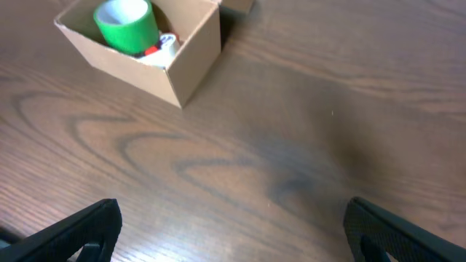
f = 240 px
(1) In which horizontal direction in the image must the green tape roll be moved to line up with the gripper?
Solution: right
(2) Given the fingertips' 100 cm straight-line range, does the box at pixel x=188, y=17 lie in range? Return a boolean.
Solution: True
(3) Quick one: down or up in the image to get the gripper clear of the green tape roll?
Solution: down
